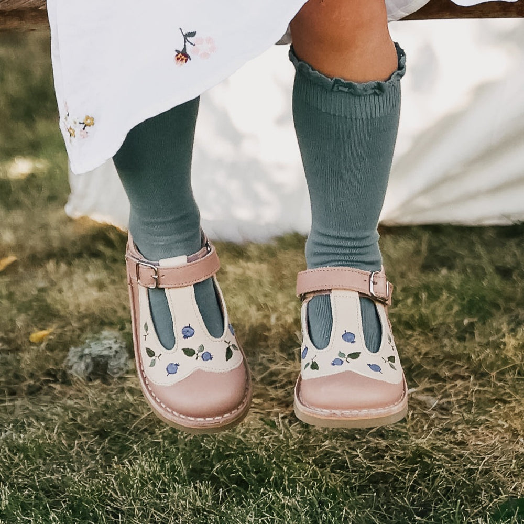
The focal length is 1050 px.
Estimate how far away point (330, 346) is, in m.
0.706
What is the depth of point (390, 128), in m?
0.685
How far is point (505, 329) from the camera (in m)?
0.873
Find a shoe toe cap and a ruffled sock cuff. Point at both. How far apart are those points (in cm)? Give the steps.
Shoe toe cap: at (349, 393), depth ~ 68.4 cm
Ruffled sock cuff: at (341, 88), depth ~ 66.4 cm
Offset across the image ~ 19.5 cm
Depth offset = 68.4 - 66.4 = 2.0 cm
Straight-line distance = sqrt(offset across the image**2 + depth offset**2) = sqrt(19.5**2 + 2.0**2) = 19.6 cm
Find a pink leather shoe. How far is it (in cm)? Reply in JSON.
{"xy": [195, 354], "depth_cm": 73.4}
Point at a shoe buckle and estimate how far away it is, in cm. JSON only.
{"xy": [373, 288], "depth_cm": 71.9}
